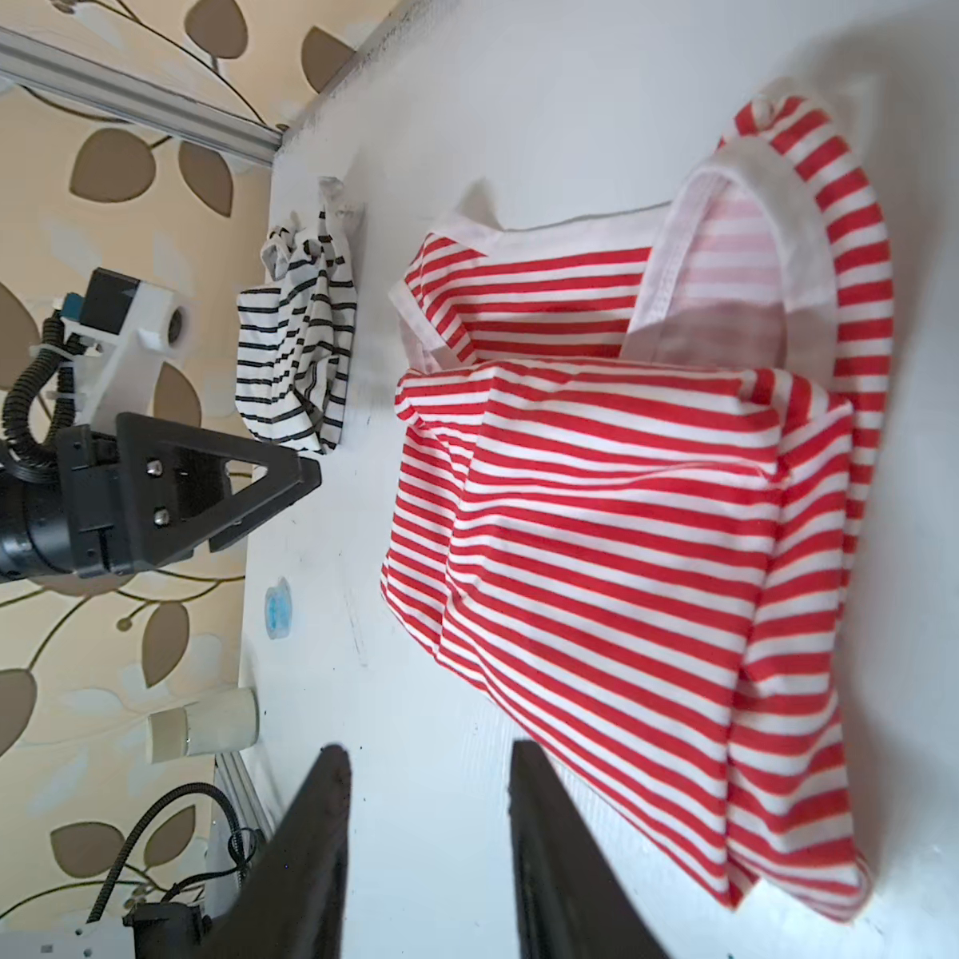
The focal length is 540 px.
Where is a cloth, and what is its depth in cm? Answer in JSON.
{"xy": [641, 401], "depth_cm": 17.6}
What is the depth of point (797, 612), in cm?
15.3
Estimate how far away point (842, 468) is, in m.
0.15
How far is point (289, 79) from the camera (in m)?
0.55
